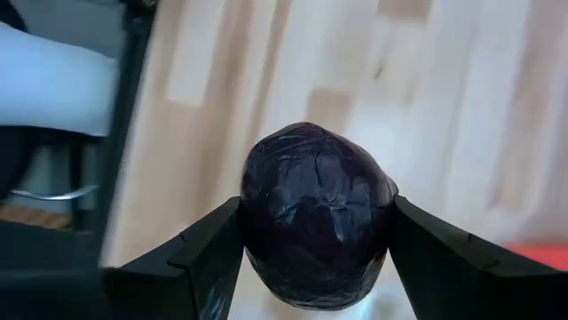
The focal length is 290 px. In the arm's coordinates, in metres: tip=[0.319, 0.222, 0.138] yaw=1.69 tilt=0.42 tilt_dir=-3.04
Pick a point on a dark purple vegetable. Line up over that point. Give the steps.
Dark purple vegetable: pixel (318, 190)
Spot straight below the gripper: (314, 210)
Error right in the picture ≈ -0.001 m
Error up in the picture ≈ 0.008 m
Picture right, in the arm's axes = (cos(yaw), sin(yaw)) = (cos(1.69), sin(1.69)) = (-0.119, 0.993)
Picture up, in the arm's axes = (-sin(yaw), cos(yaw)) = (-0.993, -0.119)
Move = error right · picture right + error up · picture up = -0.001 · (-0.119, 0.993) + 0.008 · (-0.993, -0.119) = (-0.008, -0.002) m
Goal = tip + move = (0.319, 0.222) + (-0.008, -0.002) = (0.311, 0.220) m
Length of the move = √((-0.008)² + (-0.002)²) = 0.008 m
Lined up before the move (within 0.02 m)? 0.008 < 0.02, so yes
